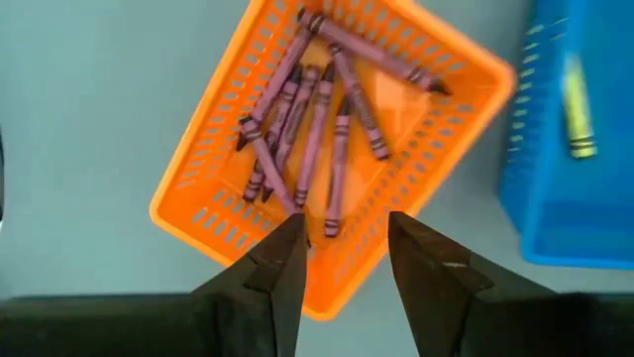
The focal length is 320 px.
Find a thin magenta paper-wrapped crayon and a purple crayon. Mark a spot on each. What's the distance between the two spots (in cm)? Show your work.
Thin magenta paper-wrapped crayon: at (344, 68), depth ≈ 18.4 cm
Purple crayon: at (324, 88), depth ≈ 18.6 cm
Difference in the image plane ≈ 1.6 cm
Depth difference = 18.6 − 18.4 = 0.2 cm
Total distance = √(difference in the image plane² + depth difference²) = √(1.6² + 0.2²) = 1.6 cm
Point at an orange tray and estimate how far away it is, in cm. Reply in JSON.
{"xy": [432, 124], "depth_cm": 17.5}
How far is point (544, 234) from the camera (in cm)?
16.8
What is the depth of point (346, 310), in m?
0.230
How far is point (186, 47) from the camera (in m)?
0.197
